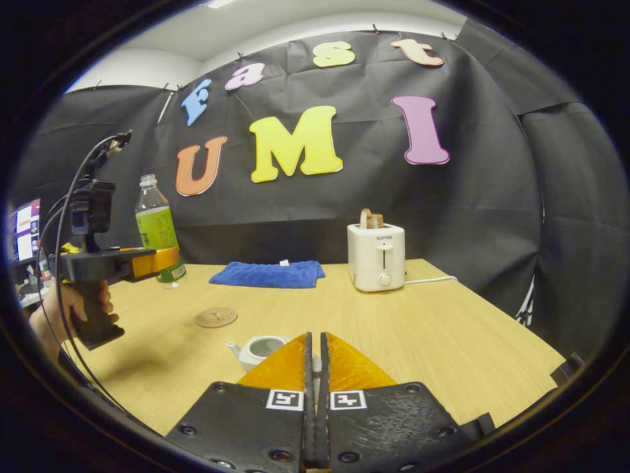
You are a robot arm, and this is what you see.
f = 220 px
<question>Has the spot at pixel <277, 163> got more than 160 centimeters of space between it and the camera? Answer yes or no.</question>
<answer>no</answer>
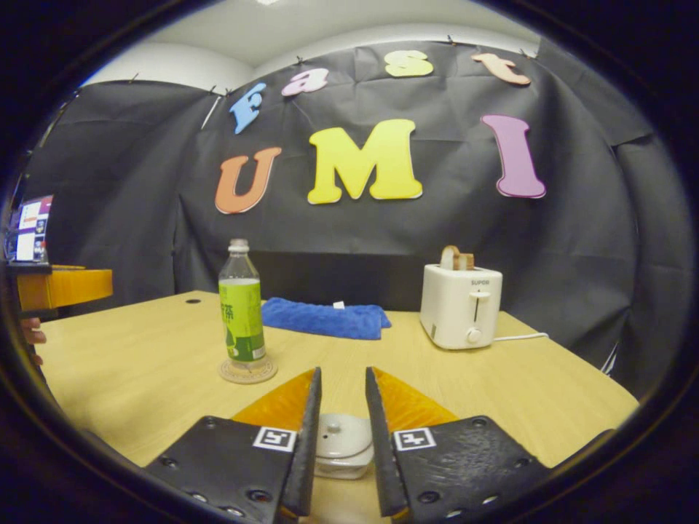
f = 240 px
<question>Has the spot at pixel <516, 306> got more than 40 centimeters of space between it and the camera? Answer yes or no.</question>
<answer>yes</answer>
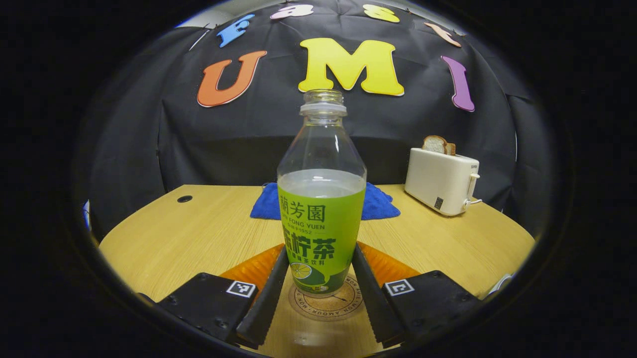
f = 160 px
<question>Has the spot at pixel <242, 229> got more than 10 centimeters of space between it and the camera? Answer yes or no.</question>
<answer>yes</answer>
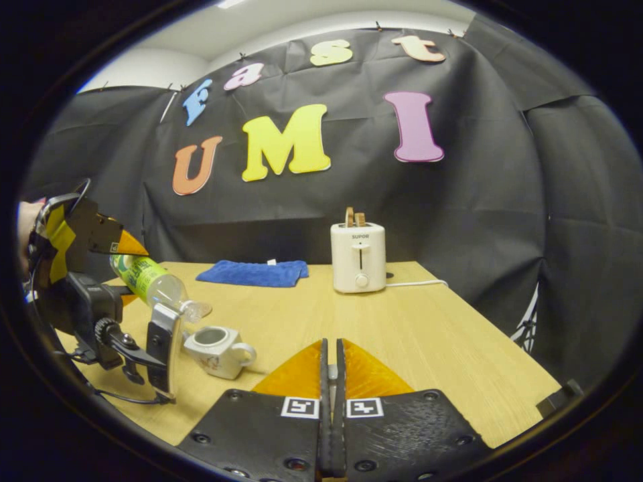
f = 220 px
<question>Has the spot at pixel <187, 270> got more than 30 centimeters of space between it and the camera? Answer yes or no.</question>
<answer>yes</answer>
